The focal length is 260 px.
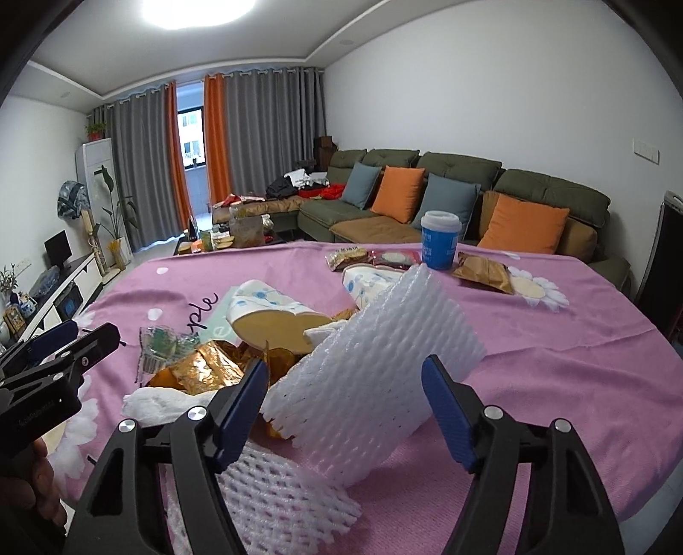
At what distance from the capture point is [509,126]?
1.093m

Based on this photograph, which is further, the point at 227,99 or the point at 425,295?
the point at 227,99

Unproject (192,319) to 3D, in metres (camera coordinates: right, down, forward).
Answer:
(-0.161, 0.024, 0.245)

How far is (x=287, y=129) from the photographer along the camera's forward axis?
289.4 centimetres

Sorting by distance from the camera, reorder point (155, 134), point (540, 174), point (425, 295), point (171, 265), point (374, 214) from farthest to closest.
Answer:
point (155, 134) → point (374, 214) → point (540, 174) → point (171, 265) → point (425, 295)

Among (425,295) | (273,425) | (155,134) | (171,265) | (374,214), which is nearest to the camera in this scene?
(273,425)

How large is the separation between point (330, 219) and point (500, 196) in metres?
1.122

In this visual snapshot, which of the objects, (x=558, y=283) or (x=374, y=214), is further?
(x=374, y=214)

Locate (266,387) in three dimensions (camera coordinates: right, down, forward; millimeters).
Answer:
(-34, 40, 108)

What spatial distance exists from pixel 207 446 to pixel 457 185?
154.0 cm

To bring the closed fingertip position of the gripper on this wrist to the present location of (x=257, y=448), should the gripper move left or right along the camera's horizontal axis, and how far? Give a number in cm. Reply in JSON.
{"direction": "left", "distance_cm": 4.8}

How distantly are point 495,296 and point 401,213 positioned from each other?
150.0cm

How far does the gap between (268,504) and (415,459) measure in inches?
3.32

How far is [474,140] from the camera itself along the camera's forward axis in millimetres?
1364

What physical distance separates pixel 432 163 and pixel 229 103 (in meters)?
2.672

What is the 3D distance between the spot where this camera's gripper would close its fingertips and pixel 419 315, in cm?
4.6

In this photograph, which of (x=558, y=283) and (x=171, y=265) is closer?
(x=558, y=283)

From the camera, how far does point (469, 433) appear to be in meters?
0.065

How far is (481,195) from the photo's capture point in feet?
3.930

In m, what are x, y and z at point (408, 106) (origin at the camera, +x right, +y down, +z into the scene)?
(0.553, -1.632, 1.766)

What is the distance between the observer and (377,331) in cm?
12.5

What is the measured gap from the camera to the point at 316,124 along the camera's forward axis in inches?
118.24

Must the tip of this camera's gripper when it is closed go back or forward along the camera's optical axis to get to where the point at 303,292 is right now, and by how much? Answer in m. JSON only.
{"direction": "forward", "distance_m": 0.160}

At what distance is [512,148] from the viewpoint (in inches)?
45.14

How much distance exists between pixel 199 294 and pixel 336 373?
24.8 cm

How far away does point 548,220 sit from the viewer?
0.803 m

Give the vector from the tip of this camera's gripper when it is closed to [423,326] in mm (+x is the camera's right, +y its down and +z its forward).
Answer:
(40, -21, 1)
